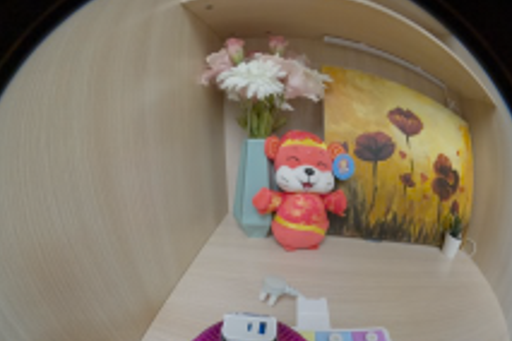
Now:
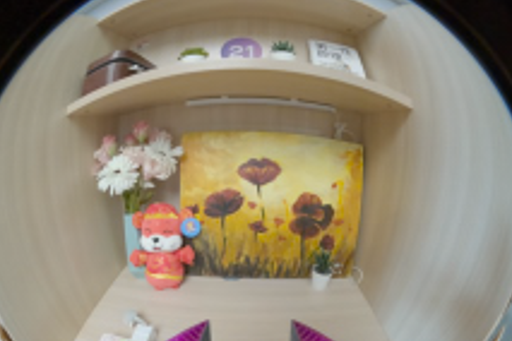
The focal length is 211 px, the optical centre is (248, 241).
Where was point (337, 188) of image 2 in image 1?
[460, 156]
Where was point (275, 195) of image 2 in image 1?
[420, 150]
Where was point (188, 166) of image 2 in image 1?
[333, 99]
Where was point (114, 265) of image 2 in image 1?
[211, 216]
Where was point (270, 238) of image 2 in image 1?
[416, 195]
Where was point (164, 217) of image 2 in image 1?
[317, 146]
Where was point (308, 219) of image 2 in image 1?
[444, 181]
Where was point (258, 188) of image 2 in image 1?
[407, 138]
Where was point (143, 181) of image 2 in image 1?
[282, 99]
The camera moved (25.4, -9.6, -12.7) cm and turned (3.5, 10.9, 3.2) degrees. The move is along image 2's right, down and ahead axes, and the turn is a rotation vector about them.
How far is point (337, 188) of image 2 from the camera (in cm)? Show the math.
Same point in image 1: (460, 156)
Lens distortion: too large to triangulate
Estimated depth ≈ 52.0 cm
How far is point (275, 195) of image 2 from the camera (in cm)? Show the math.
Same point in image 1: (420, 150)
Lens distortion: too large to triangulate
Estimated depth ≈ 53.3 cm
